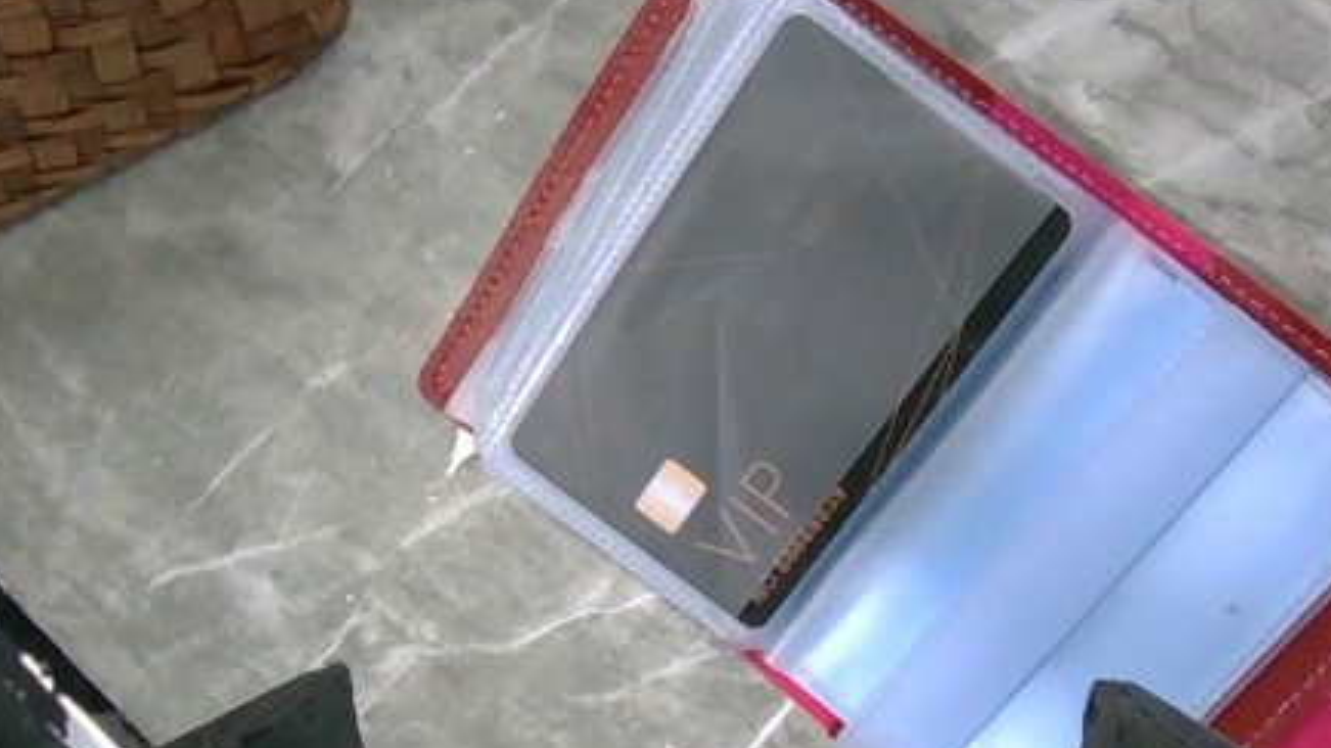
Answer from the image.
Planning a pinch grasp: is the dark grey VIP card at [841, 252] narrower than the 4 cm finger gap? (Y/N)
N
